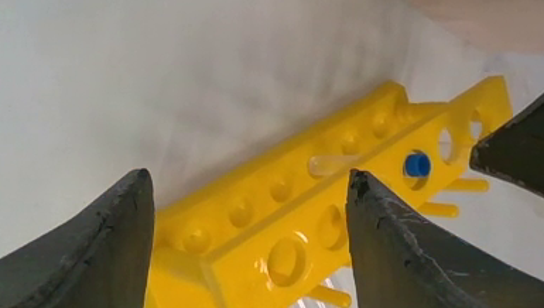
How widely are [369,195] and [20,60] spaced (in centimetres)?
21.8

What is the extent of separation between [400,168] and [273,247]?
8.8 cm

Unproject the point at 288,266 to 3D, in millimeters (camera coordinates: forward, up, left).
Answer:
(275, -50, -7)

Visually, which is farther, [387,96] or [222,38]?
[387,96]

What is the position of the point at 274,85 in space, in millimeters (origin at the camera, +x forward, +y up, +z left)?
(379, 43, -1)

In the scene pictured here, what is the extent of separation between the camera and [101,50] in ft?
1.01

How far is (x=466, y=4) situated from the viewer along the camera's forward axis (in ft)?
1.38

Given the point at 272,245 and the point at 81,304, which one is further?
the point at 272,245

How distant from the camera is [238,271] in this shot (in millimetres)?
254

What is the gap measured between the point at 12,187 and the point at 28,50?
0.07m

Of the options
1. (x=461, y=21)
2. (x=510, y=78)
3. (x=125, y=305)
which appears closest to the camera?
(x=125, y=305)

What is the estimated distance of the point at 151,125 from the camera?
0.33 meters

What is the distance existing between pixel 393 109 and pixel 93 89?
210mm

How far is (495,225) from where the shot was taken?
20.87 inches

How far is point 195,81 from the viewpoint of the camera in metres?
0.34

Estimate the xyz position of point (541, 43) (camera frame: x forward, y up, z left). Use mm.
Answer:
(448, 82, -199)

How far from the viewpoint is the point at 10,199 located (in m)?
0.28

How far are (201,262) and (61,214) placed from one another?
0.286ft

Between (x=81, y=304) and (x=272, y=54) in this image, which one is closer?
(x=81, y=304)

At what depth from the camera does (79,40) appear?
302 millimetres

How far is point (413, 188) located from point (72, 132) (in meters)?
0.18

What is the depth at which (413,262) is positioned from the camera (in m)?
0.09

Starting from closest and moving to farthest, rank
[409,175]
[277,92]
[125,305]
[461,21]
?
[125,305] < [409,175] < [277,92] < [461,21]
